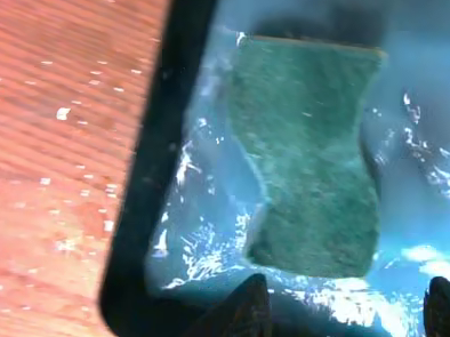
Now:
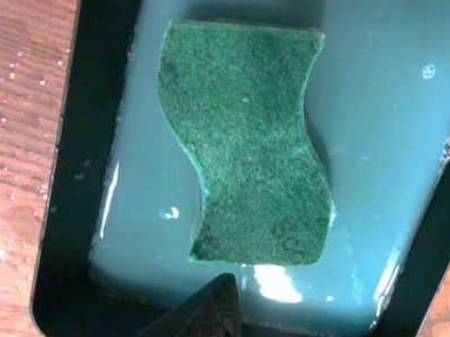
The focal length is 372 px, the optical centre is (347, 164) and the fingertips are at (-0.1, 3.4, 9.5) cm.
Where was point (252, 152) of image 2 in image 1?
[310, 165]
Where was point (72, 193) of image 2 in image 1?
[140, 194]
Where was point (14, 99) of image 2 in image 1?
[94, 104]
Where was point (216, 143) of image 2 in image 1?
[277, 154]
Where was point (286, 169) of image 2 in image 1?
[339, 182]
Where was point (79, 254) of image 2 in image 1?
[138, 252]
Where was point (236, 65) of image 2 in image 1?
[301, 81]
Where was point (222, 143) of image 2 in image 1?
[282, 154]
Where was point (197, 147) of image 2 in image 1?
[259, 157]
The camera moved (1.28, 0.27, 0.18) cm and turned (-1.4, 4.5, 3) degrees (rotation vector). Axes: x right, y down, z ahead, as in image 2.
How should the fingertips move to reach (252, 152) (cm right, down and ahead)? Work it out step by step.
Same point in image 1: (310, 165)
Lens distortion: small
With the camera's turn undone = (310, 165) rotated by (1.4, -4.5, -3) degrees = (280, 159)
Parallax in x = 280 - 252 = 28 px
Pixels from centre = 280 - 347 = -67 px
Depth = (focal length · move right - pixels from centre · move ahead) / parallax = (372 · 1.28 - (-67) · 0.18) / 28 = (476.16 - (-12.06)) / 28 = 488.22 / 28 = 17.4 cm
Right of the camera = (x - centre x) · depth / focal length = (252 - 347) · 17.4 / 372 = -4.4 cm
Down from the camera = (y - centre y) · depth / focal length = (152 - 164) · 17.4 / 372 = -0.6 cm
Offset = (right, down, depth) - fingertips = (-4.4, -0.6, 17.4) - (-0.1, 3.4, 9.5) = (-4.3, -4.0, 7.9) cm
Would closing now pinch that exact spot? no
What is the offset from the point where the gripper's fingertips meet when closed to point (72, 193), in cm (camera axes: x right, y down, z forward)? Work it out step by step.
Same point in image 1: (140, 194)
Lens distortion: small
With the camera's turn undone = (140, 194) rotated by (1.4, -4.5, -3) degrees = (102, 198)
Parallax in x = 102 - 72 = 30 px
Pixels from centre = 102 - 347 = -245 px
Depth = (focal length · move right - pixels from centre · move ahead) / parallax = (372 · 1.28 - (-245) · 0.18) / 30 = (476.16 - (-44.1)) / 30 = 520.26 / 30 = 17.3 cm
Right of the camera ≈ -13.0 cm
Down from the camera ≈ 1.4 cm
Offset = (right, down, depth) - fingertips = (-13.0, 1.4, 17.3) - (-0.1, 3.4, 9.5) = (-12.9, -2.0, 7.8) cm
Would closing now pinch that exact spot? no
